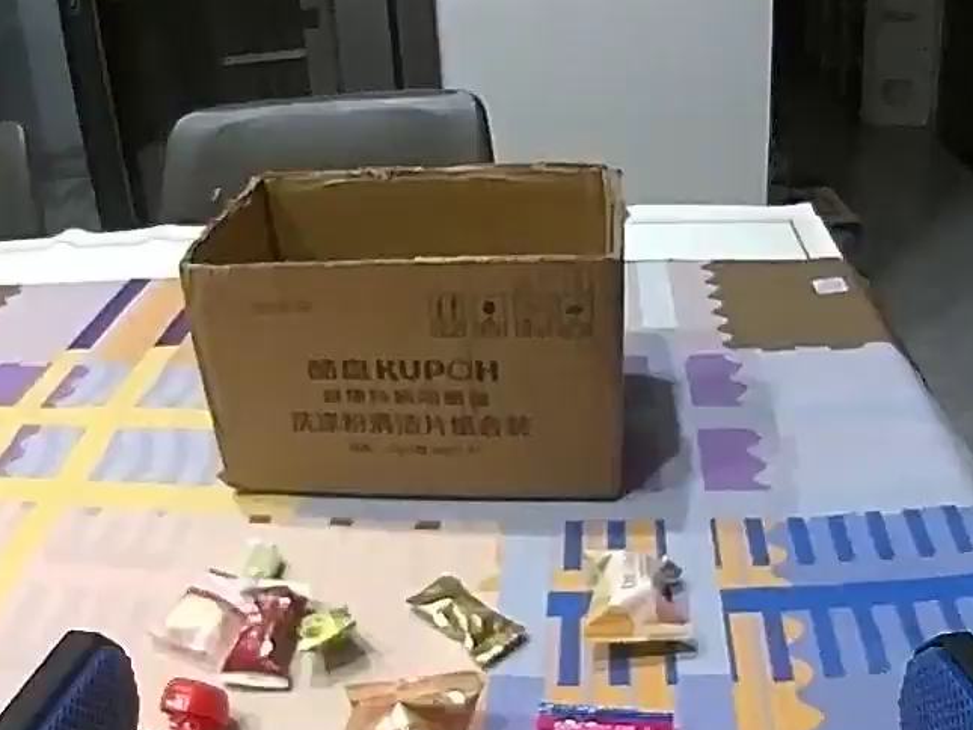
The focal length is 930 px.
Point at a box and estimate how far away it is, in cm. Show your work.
Position in the image: (392, 326)
Endpoints: (190, 332), (622, 332)
Apparent size = 622 - 190 = 432 px
Physical size ~ 22.7 cm
Distance from the camera = focal length * physical size / apparent size = 930 * 22.7 / 432 = 48.9 cm
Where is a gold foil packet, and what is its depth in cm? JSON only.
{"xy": [409, 729], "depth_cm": 34.6}
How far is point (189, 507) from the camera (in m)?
0.537
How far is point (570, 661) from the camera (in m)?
0.422
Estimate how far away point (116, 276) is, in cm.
85.1
